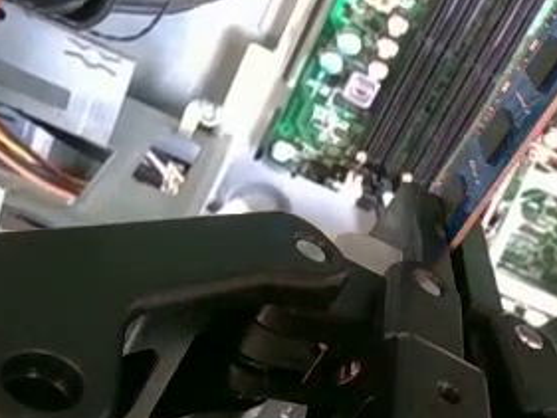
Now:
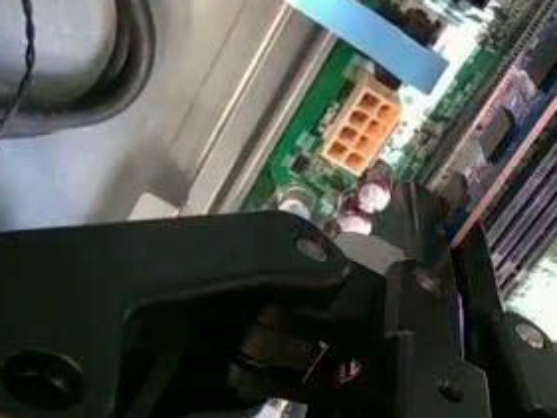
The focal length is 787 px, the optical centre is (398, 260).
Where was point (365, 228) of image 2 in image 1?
[394, 46]
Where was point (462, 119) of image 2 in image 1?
out of view
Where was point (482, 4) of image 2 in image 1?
out of view
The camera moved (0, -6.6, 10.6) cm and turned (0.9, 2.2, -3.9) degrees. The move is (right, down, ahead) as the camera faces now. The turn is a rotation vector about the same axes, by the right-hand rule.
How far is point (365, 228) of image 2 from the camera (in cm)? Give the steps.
Same point in image 1: (394, 46)
Lens distortion: small
Without the rotation = (394, 46) rotated by (-0.9, -2.2, 3.9) degrees = (378, 58)
Shift in y = 58 - 228 = -170 px
Pixels from centre = 58 - 260 = -202 px
Depth = (focal length · move down - pixels from centre · move ahead) / shift = (787 · (-6.6) - (-202) · 10.6) / (-170) = (-5194.2 - (-2141.2)) / (-170) = -3053 / (-170) = 18.0 cm
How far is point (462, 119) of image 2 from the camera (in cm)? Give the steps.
Same point in image 1: out of view, so can't triangulate
Estimated depth ≈ 17.1 cm
